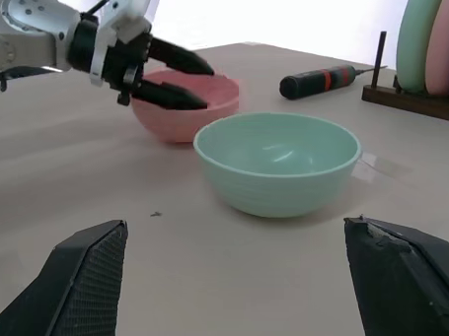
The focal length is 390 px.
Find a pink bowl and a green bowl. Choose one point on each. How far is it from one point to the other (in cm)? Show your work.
Pink bowl: at (171, 125), depth ≈ 40.5 cm
Green bowl: at (276, 165), depth ≈ 36.6 cm
Gap across the image ≈ 11.1 cm
Depth gap = 40.5 - 36.6 = 3.9 cm
Total distance = √(gap across the image² + depth gap²) = √(11.1² + 3.9²) = 11.8 cm
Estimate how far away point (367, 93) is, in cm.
56.0
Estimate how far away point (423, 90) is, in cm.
51.8
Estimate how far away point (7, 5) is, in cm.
34.6
